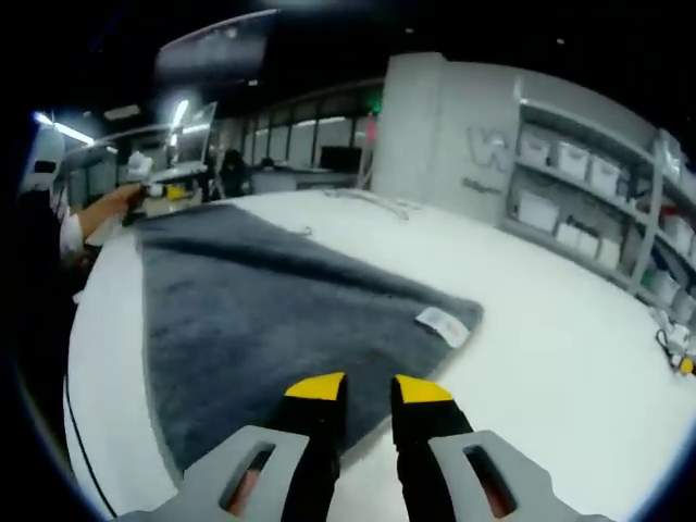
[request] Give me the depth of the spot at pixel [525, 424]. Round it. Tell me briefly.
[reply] 12 centimetres, roughly.
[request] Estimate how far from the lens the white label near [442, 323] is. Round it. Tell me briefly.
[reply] Approximately 22 centimetres.
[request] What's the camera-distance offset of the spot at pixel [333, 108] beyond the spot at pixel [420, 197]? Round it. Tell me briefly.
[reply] 101 centimetres behind.
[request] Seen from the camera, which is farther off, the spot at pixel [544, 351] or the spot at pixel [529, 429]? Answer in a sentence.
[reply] The more distant is the spot at pixel [544, 351].
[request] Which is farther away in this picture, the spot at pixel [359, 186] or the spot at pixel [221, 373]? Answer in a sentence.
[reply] That would be the spot at pixel [359, 186].
